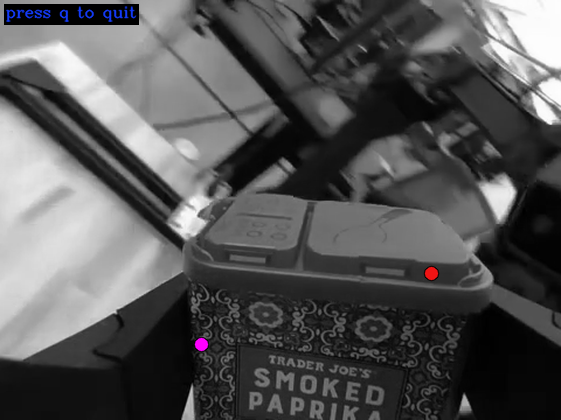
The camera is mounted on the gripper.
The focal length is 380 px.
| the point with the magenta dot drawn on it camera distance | 8.3 centimetres. |
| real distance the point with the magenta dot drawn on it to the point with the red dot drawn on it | 5.1 centimetres. |
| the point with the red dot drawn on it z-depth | 7.3 centimetres. |
